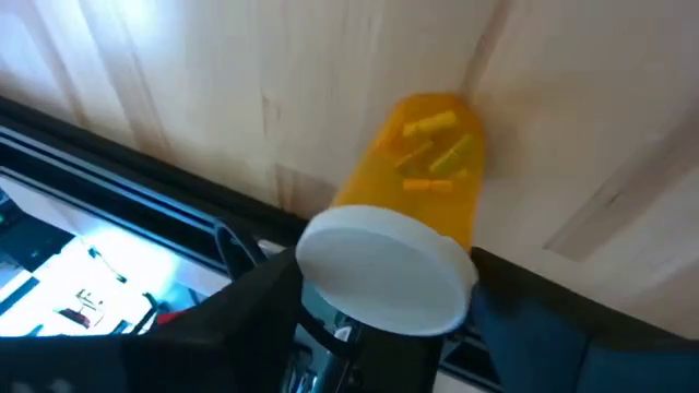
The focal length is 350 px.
Tell me the distance between the white cap at (384, 271) and the orange bottle at (421, 174). Use centimetres.
2.9 cm
depth of the orange bottle at (421, 174)
Use centimetres.
9.7 cm
What's the range from the camera to the white cap at (384, 271) in centimetres?
8.6 cm
